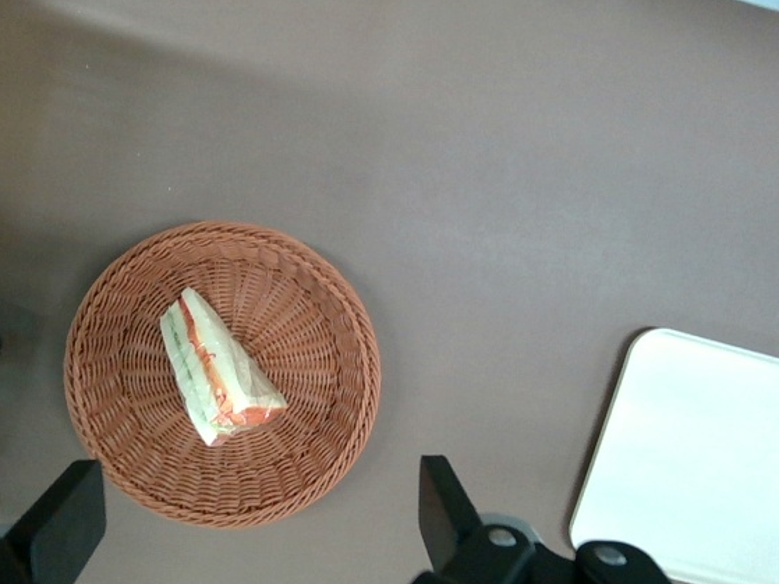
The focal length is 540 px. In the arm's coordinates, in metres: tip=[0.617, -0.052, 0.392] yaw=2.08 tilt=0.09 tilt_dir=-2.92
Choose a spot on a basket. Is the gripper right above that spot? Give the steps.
Basket: at (307, 457)
Going straight down, the gripper lands at: (313, 305)
Offset right in the picture ≈ -0.008 m
Offset up in the picture ≈ -0.154 m
Picture right, in the arm's axes = (cos(yaw), sin(yaw)) = (cos(2.08), sin(2.08)) = (-0.487, 0.873)
Picture up, in the arm's axes = (-sin(yaw), cos(yaw)) = (-0.873, -0.487)
Move = offset right × picture right + offset up × picture up = -0.008 × (-0.487, 0.873) + (-0.154) × (-0.873, -0.487) = (0.138, 0.068) m
Goal = tip + move = (0.617, -0.052) + (0.138, 0.068) = (0.755, 0.016) m
Length of the move = √(0.138² + 0.068²) = 0.154 m
Lined up (within 0.02 m)? 0.154 ≥ 0.02, so no
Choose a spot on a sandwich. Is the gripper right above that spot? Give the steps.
Sandwich: at (218, 368)
Going straight down, the gripper lands at: (313, 305)
Offset right in the picture ≈ -0.079 m
Offset up in the picture ≈ -0.041 m
Picture right, in the arm's axes = (cos(yaw), sin(yaw)) = (cos(2.08), sin(2.08)) = (-0.487, 0.873)
Picture up, in the arm's axes = (-sin(yaw), cos(yaw)) = (-0.873, -0.487)
Move = offset right × picture right + offset up × picture up = -0.079 × (-0.487, 0.873) + (-0.041) × (-0.873, -0.487) = (0.074, -0.049) m
Goal = tip + move = (0.617, -0.052) + (0.074, -0.049) = (0.691, -0.101) m
Length of the move = √(0.074² + (-0.049)²) = 0.089 m
Lined up (within 0.02 m)? 0.089 ≥ 0.02, so no
